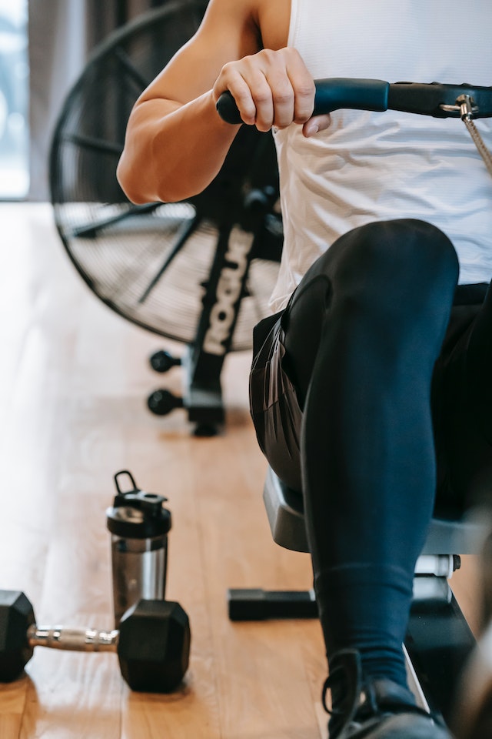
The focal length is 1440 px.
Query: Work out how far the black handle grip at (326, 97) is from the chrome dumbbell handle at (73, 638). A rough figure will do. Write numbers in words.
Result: Seventy-six centimetres.
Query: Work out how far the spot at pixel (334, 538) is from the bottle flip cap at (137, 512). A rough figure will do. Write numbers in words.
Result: Sixty-four centimetres.
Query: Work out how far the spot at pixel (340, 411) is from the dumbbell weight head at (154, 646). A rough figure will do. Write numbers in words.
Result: Sixty-one centimetres.
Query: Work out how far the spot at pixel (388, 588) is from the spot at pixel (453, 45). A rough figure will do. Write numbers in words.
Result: Sixty-three centimetres.
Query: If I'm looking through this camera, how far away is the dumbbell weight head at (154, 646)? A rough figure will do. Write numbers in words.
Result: One hundred seventy-three centimetres.
